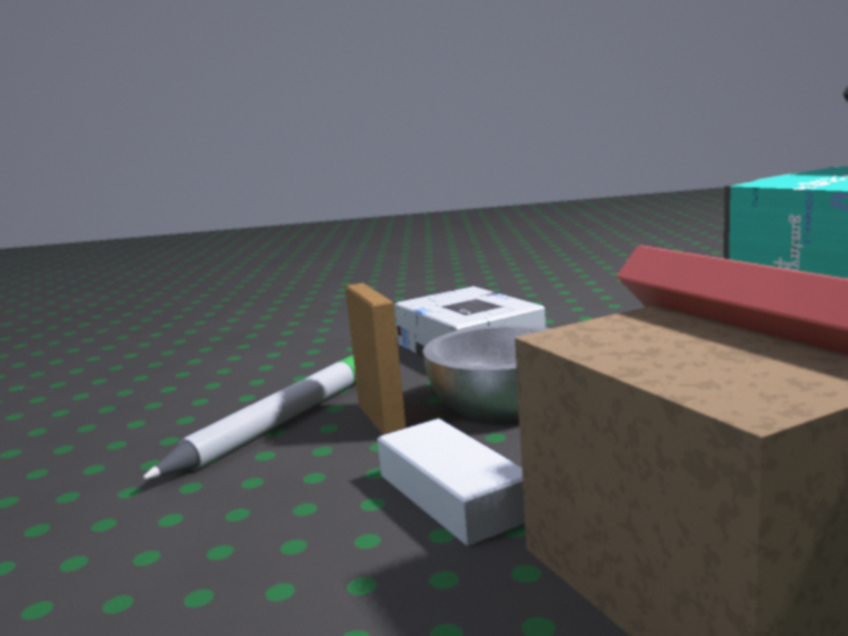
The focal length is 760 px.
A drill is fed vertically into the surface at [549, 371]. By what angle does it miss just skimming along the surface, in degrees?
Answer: Approx. 0°
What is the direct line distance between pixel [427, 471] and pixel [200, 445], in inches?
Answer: Approx. 4 in
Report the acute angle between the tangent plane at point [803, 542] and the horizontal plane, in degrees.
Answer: Approx. 90°
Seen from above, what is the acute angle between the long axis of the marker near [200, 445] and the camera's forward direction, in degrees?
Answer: Approx. 34°
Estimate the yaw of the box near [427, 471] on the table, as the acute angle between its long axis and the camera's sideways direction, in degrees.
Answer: Approx. 61°
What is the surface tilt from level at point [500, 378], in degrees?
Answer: Approx. 88°
